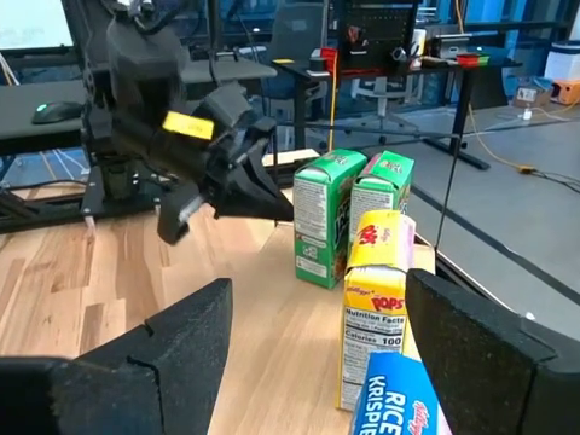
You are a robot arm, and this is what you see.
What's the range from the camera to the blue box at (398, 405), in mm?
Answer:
about 143 millimetres
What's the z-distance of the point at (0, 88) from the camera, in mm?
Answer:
about 1304 millimetres
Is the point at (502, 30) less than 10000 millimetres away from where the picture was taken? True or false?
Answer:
true
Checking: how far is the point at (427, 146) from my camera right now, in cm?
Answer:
about 363.9 centimetres
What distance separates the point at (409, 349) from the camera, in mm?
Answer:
about 244 millimetres
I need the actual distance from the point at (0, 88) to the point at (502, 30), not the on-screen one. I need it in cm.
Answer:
about 497.4 centimetres
